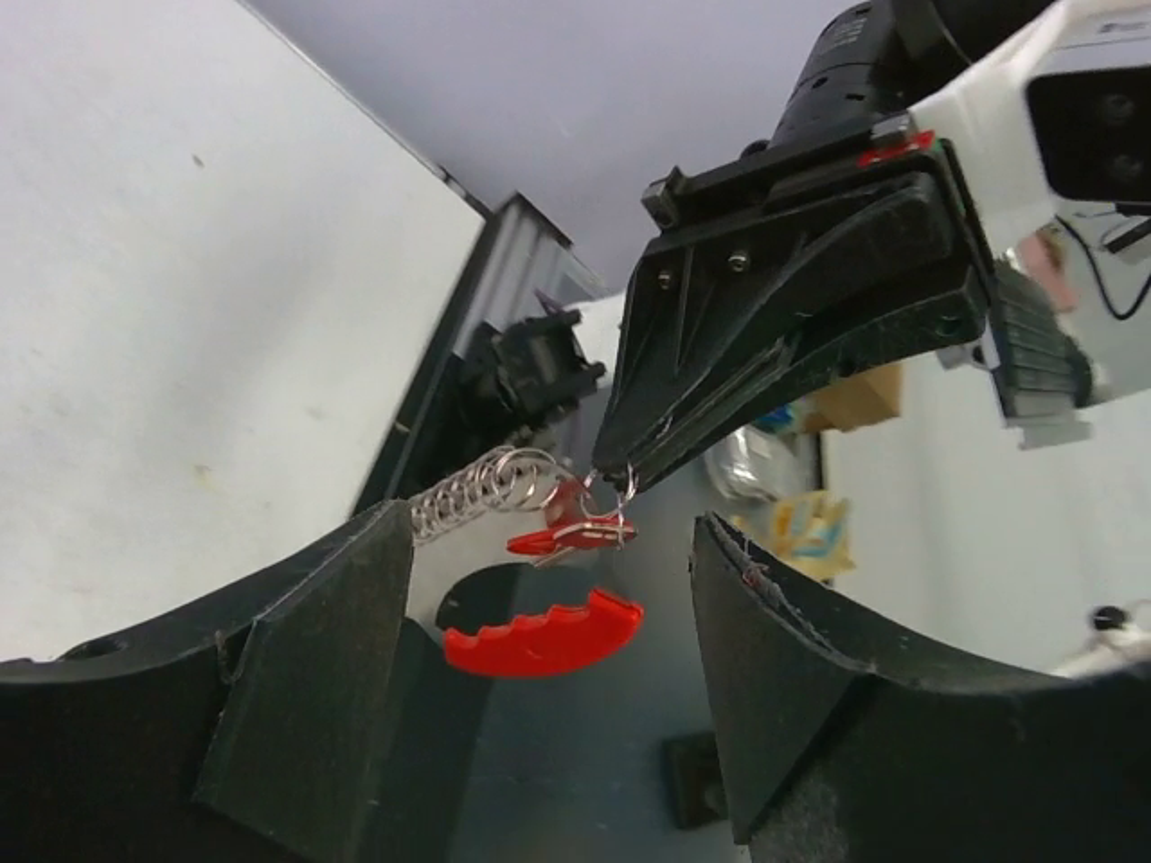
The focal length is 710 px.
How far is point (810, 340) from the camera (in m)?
0.219
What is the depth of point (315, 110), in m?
0.660
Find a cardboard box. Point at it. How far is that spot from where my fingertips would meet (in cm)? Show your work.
Where the fingertips would meet: at (547, 521), depth: about 14.9 cm
Cardboard box: at (865, 400), depth: about 100.7 cm
Forward = object depth - fingertip depth = 100.7 - 14.9 = 85.8 cm
Right of the fingertips: about 42.5 cm
Down from the fingertips: about -7.4 cm
Total distance = sqrt(forward^2 + right^2 + down^2) = sqrt(85.8^2 + 42.5^2 + (-7.4)^2) = 96.0 cm
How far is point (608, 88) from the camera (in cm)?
70.8
